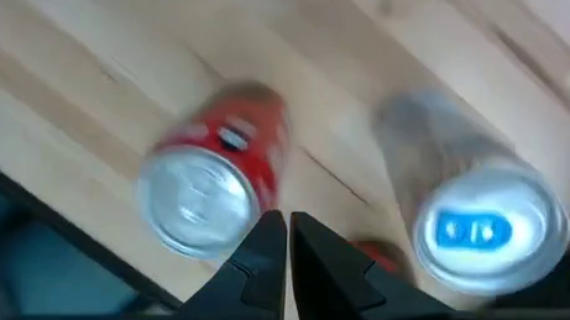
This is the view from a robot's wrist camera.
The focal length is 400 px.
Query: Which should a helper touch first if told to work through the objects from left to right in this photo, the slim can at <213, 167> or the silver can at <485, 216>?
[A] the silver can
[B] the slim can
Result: [B] the slim can
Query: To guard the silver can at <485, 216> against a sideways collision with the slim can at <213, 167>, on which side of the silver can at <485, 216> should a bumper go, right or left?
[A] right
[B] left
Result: [B] left
